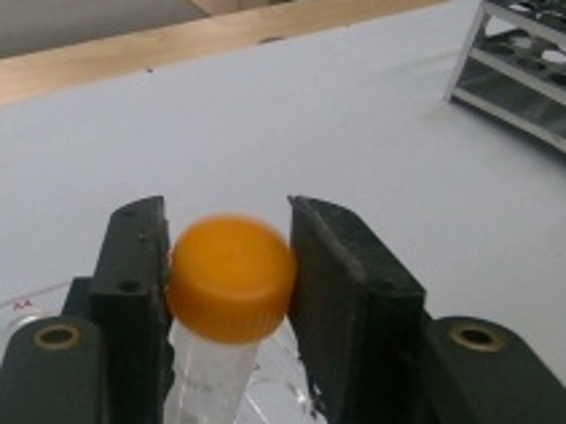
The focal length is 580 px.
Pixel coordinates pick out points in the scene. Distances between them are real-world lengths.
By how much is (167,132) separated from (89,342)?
311mm

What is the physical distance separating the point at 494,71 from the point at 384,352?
1.292 ft

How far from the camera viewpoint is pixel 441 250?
326mm

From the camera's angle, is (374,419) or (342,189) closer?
(374,419)

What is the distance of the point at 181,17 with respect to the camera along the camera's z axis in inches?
83.68

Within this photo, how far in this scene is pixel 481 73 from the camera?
438mm

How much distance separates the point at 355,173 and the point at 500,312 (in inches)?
4.55

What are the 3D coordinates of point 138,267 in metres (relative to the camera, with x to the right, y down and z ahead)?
(-0.021, 0.008, 0.082)

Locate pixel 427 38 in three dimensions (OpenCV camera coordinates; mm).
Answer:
(118, -146, 534)

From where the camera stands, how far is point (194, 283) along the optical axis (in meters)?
0.09

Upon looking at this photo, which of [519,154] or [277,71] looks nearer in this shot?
[519,154]

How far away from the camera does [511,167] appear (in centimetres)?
39.9

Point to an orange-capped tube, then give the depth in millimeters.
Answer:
[218,331], 93 millimeters

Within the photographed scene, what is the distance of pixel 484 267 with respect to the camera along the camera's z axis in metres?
0.32

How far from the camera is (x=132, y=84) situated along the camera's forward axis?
40.5 centimetres

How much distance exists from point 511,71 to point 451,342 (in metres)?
0.37

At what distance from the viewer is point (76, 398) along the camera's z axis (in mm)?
57

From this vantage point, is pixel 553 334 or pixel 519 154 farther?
pixel 519 154
